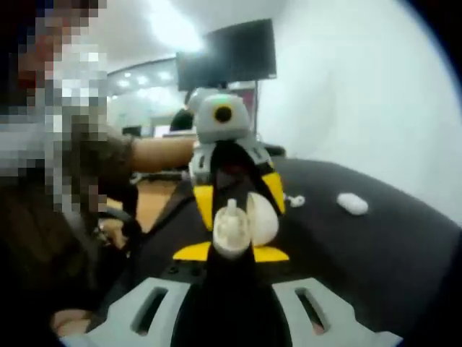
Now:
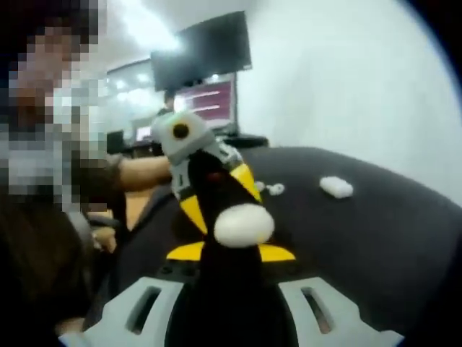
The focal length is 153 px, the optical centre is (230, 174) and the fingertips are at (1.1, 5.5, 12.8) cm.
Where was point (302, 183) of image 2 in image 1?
[321, 198]
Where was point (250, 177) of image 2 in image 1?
[278, 182]
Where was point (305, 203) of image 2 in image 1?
[324, 217]
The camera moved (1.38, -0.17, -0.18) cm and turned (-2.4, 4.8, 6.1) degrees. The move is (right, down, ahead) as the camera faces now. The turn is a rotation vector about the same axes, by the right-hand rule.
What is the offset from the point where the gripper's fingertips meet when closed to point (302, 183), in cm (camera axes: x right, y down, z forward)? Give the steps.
Match in image 1: (321, 198)
Lens distortion: too large to triangulate
Depth ≈ 26.0 cm
Right of the camera ≈ 13.3 cm
Down from the camera ≈ 1.7 cm
From the fingertips = (right, down, depth) − fingertips = (13.3, 1.7, 26.0) − (1.1, 5.5, 12.8) = (12.2, -3.8, 13.2) cm
Would closing now pinch that exact spot? no
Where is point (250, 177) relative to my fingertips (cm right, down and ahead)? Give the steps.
Match in image 1: (278, 182)
Lens distortion: too large to triangulate
Depth ≈ 15.3 cm
Right of the camera = (x − centre x) × depth / focal length = (250 − 230) × 15.3 / 153 = 2.0 cm
Down from the camera = (y − centre y) × depth / focal length = (177 − 174) × 15.3 / 153 = 0.3 cm
From the fingertips = (right, down, depth) − fingertips = (2.0, 0.3, 15.3) − (1.1, 5.5, 12.8) = (0.9, -5.2, 2.5) cm
Would closing now pinch that exact spot? no
